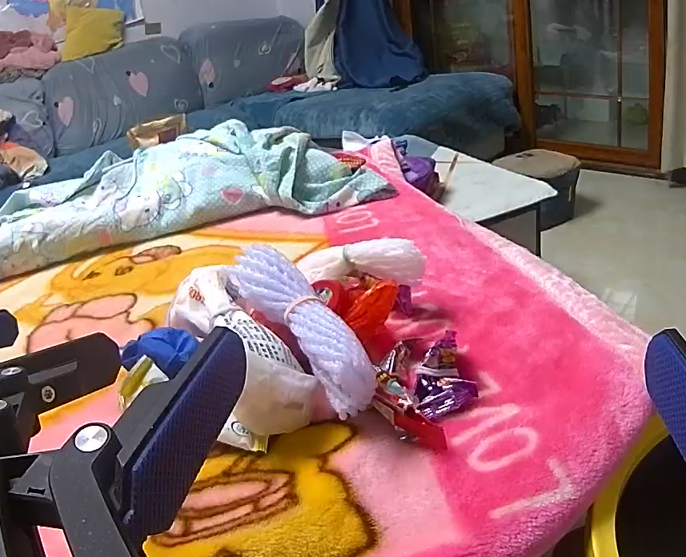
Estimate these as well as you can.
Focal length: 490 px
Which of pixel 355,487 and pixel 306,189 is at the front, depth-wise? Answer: pixel 355,487
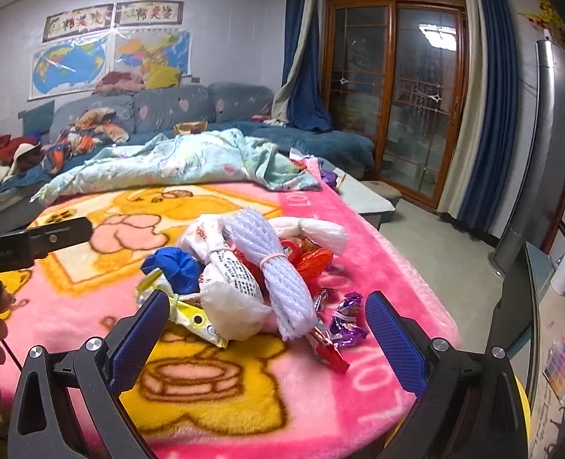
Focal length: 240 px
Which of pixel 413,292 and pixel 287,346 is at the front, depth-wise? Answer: pixel 287,346
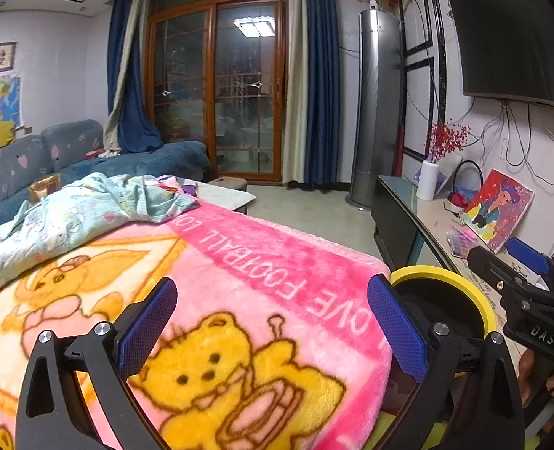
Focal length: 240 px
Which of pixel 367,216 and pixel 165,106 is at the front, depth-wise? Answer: pixel 367,216
